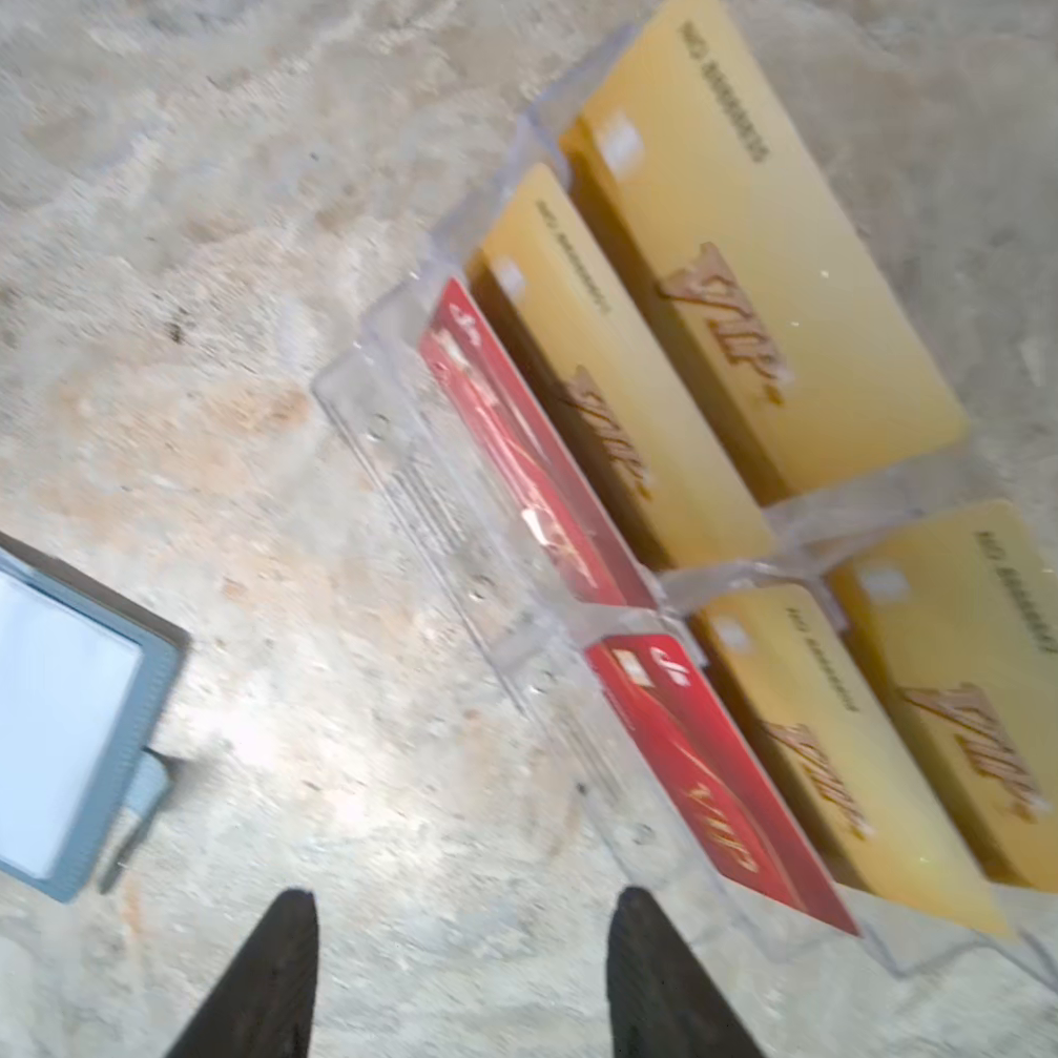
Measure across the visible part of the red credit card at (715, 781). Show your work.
True size ≈ 8.4 cm
Edges: (624, 636), (796, 909)
Size in pixels = √((796 - 624)² + (909 - 636)²) = 323 px
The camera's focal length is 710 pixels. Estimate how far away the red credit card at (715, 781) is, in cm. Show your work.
Distance = focal length · true size / size in pixels = 710 · 8.4 / 323 = 18.5 cm
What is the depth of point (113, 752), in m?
0.253
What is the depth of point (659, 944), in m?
0.077
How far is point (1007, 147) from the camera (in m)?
0.216
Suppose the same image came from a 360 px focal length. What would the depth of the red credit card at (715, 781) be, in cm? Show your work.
Distance = focal length · true size / size in pixels = 360 · 8.4 / 323 = 9.4 cm
